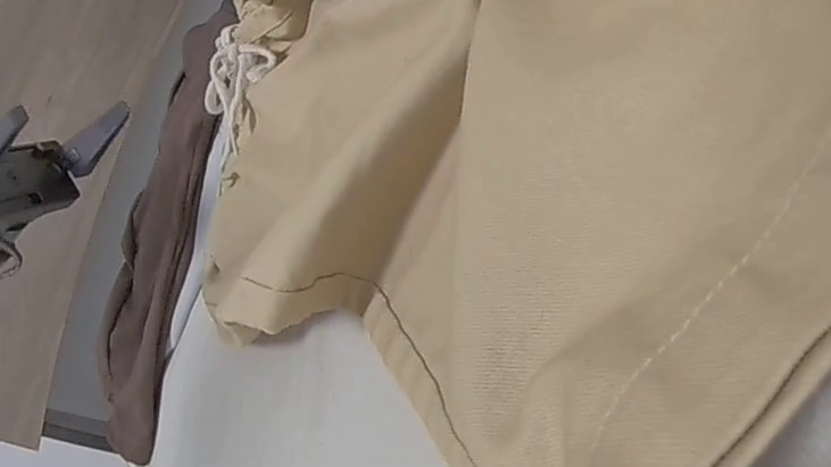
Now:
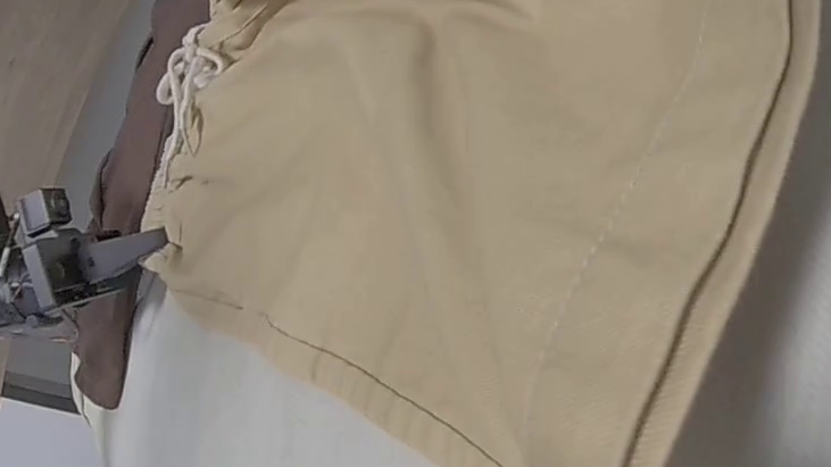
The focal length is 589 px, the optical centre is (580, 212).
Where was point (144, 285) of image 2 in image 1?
[174, 337]
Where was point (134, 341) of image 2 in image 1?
[164, 395]
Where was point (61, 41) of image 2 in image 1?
[100, 76]
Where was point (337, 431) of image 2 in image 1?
out of view
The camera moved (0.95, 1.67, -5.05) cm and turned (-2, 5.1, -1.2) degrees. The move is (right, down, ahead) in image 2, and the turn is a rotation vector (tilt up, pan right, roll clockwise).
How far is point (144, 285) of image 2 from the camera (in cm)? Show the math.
Match in image 1: (174, 337)
Lens distortion: too large to triangulate
Depth ≈ 44.0 cm
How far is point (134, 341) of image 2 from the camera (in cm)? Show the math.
Match in image 1: (164, 395)
Lens distortion: too large to triangulate
Depth ≈ 43.8 cm
